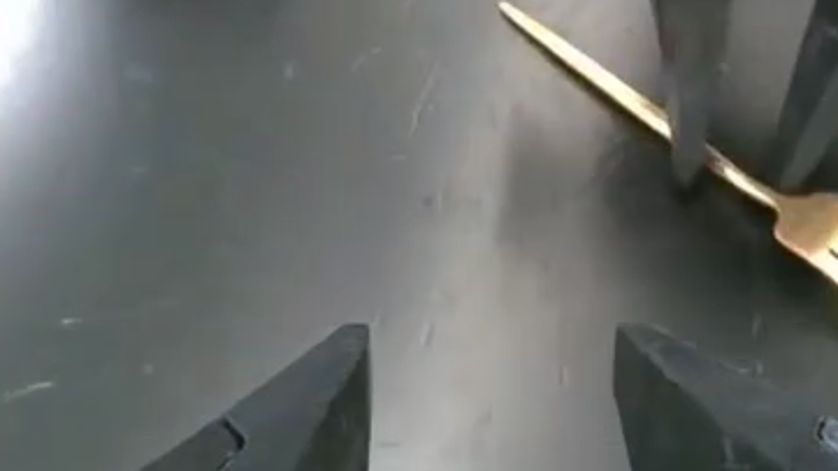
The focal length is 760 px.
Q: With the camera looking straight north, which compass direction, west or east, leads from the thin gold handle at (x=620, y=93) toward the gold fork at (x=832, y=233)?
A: east
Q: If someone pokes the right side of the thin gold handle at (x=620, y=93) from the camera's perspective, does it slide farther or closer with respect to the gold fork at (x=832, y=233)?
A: farther
